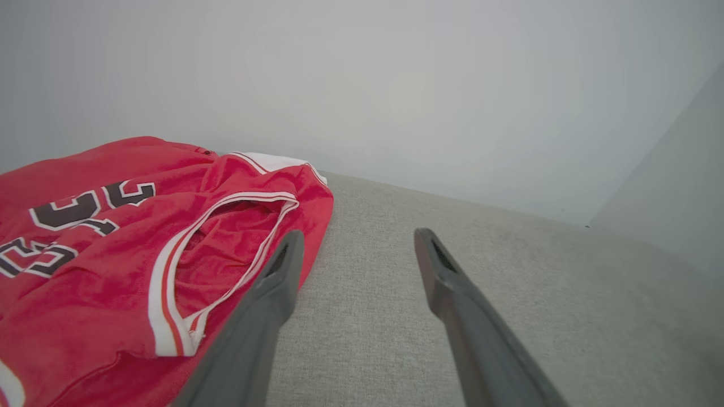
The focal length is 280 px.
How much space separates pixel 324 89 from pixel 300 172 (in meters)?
0.233

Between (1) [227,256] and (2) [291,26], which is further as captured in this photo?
(2) [291,26]

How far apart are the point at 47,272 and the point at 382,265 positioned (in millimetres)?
252

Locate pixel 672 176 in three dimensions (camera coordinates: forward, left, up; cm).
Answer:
(69.1, -82.2, 5.2)

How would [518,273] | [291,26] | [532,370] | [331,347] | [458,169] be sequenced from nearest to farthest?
[532,370] → [331,347] → [518,273] → [291,26] → [458,169]

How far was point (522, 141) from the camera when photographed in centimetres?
56.3

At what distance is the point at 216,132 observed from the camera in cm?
52.3

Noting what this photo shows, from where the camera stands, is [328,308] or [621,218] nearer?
[328,308]

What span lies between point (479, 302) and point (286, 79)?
0.486m

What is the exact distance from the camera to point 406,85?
0.485 m

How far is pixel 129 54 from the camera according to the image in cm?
44.4

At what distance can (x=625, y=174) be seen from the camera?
2.098ft

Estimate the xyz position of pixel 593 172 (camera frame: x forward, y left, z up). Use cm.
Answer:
(62.5, -53.6, 5.3)

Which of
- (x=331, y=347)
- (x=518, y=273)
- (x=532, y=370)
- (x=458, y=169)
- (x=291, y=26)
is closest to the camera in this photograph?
(x=532, y=370)

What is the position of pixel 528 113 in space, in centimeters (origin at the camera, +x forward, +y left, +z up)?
(53.2, -32.5, 15.8)

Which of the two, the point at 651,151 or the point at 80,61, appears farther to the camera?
the point at 651,151

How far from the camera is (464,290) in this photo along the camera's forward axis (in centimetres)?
7.4

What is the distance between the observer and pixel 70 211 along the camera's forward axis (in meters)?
0.214

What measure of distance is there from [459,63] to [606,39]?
27.1cm

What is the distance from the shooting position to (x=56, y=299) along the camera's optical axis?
6.35 inches

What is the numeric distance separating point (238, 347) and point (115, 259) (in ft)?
0.619

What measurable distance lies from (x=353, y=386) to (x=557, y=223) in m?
0.441

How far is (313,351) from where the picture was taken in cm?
20.3
